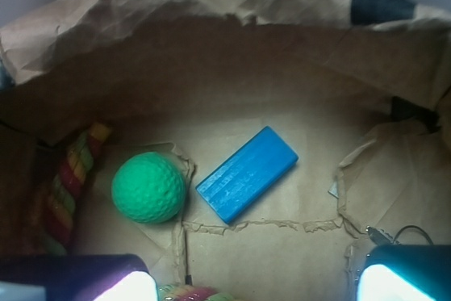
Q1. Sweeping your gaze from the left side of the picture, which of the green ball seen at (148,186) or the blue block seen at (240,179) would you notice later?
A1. the blue block

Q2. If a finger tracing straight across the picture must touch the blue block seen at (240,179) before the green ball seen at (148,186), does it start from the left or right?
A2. right

